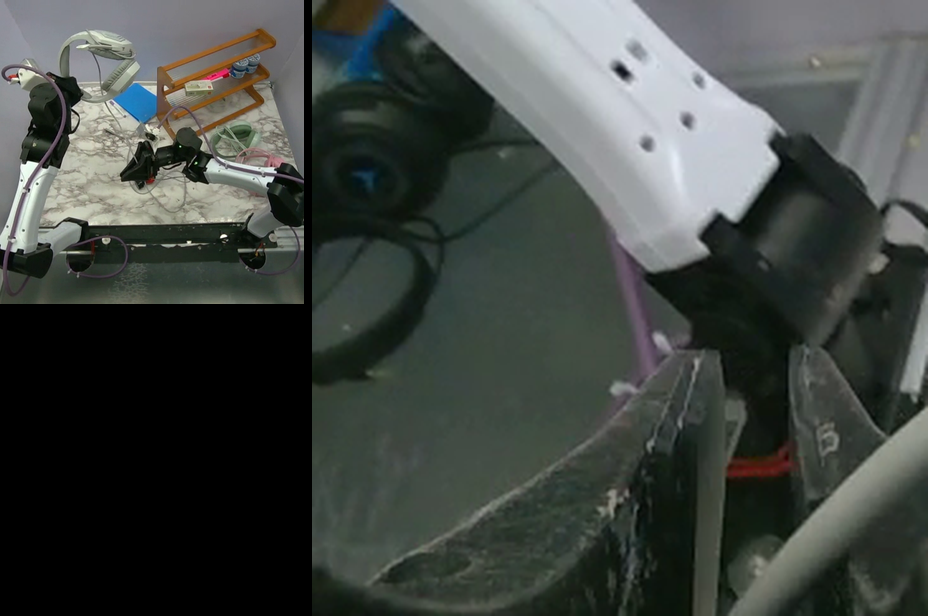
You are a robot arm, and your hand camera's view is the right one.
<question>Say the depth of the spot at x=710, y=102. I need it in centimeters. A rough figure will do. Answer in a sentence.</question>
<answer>The distance between the lens and the spot at x=710, y=102 is 36 centimeters.</answer>
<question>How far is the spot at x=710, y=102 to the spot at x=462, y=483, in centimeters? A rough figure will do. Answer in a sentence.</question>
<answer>The segment joining the spot at x=710, y=102 and the spot at x=462, y=483 has a length of 28 centimeters.</answer>
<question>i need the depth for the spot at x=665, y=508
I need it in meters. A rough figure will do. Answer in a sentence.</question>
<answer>The spot at x=665, y=508 appears at a camera distance of 0.10 meters.</answer>
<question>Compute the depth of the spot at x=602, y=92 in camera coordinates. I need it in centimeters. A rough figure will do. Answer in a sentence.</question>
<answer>The estimated depth of the spot at x=602, y=92 from the camera is 35 centimeters.</answer>
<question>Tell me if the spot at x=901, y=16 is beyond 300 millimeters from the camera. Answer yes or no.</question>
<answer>Yes.</answer>
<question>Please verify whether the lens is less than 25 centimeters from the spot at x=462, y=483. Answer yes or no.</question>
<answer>No.</answer>
